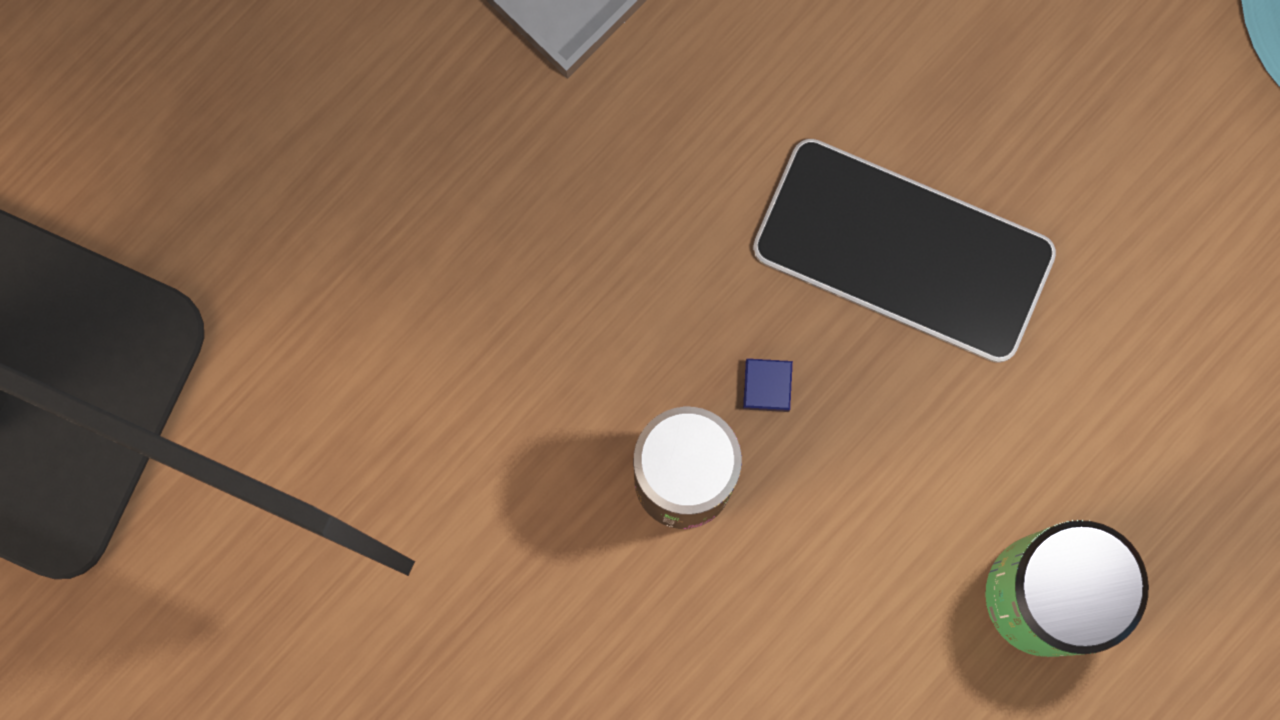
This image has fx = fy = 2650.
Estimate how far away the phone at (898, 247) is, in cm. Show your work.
True size ≈ 15.3 cm
Edge pixels: (774, 195), (1034, 305)
Apparent size = sqrt((1034 - 774)^2 + (305 - 195)^2) = 282 px
Distance = focal length * true size / apparent size = 2650 * 15.3 / 282 = 143.8 cm
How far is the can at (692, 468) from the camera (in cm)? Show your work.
True size ≈ 5.2 cm
Edge pixels: (634, 468), (740, 468)
Apparent size = 740 - 634 = 106 px
Distance = focal length * true size / apparent size = 2650 * 5.2 / 106 = 130.0 cm
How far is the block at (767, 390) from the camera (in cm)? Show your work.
True size ≈ 2.7 cm
Edge pixels: (766, 410), (769, 360)
Apparent size = sqrt((769 - 766)^2 + (410 - 360)^2) = 50 px
Distance = focal length * true size / apparent size = 2650 * 2.7 / 50 = 143.1 cm
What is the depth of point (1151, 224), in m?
1.45
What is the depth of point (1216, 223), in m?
1.45
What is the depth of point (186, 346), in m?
1.43
